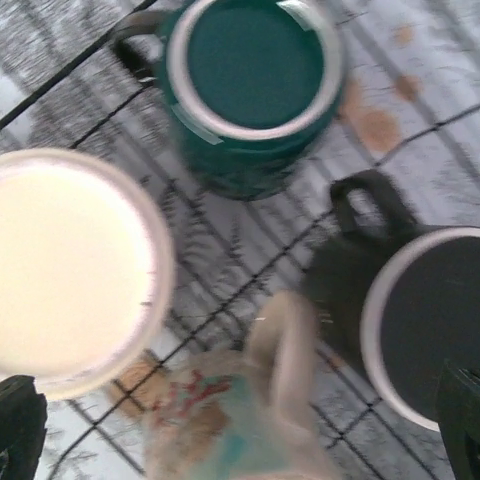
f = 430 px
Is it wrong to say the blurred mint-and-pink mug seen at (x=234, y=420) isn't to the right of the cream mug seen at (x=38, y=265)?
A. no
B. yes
B.
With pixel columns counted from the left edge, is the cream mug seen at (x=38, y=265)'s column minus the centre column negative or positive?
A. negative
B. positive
A.
